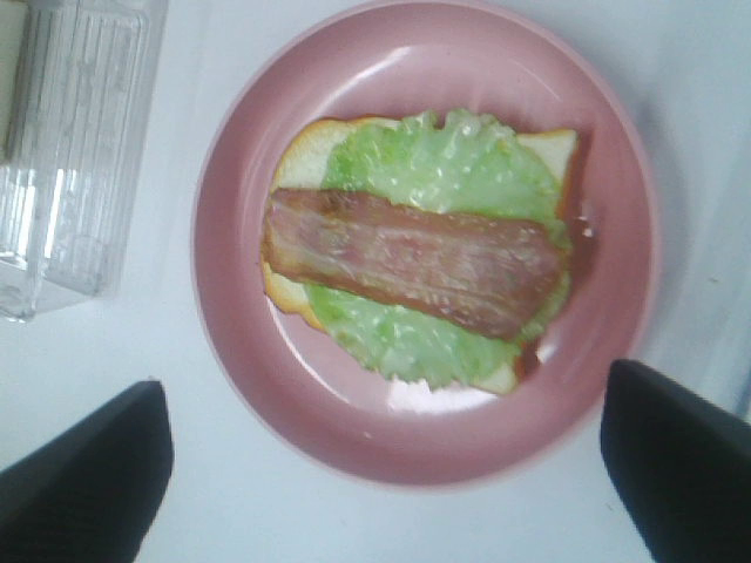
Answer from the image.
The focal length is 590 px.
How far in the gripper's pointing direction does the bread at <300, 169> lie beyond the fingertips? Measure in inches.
6 in
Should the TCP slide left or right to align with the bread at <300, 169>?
Left
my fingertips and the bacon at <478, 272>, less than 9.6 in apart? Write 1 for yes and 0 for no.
1
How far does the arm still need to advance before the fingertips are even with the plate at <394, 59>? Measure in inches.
7 in
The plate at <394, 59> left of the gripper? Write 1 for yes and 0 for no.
0
